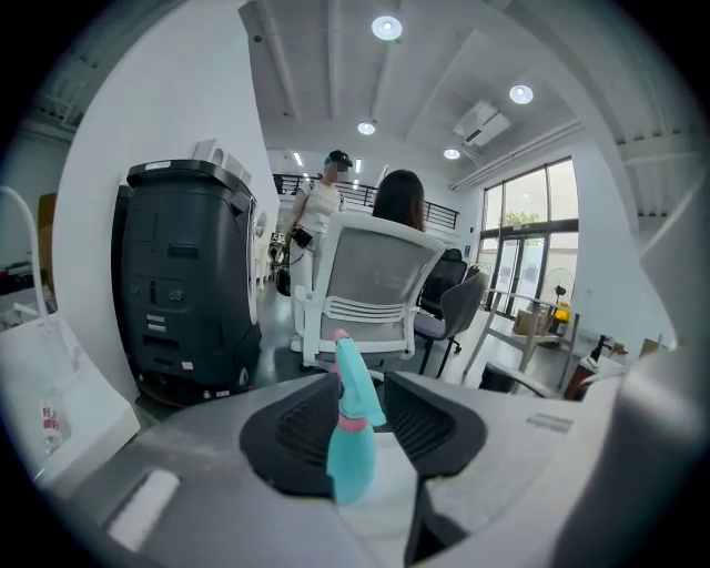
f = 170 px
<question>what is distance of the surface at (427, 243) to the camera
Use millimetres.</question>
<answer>526 millimetres</answer>
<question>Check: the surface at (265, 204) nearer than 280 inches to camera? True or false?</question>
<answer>True</answer>
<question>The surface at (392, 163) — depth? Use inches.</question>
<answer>180.4 inches</answer>
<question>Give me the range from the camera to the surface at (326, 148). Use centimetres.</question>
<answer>432.4 centimetres</answer>
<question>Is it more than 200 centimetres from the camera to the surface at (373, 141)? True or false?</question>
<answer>True</answer>
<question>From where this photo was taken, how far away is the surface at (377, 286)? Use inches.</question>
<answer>22.7 inches</answer>
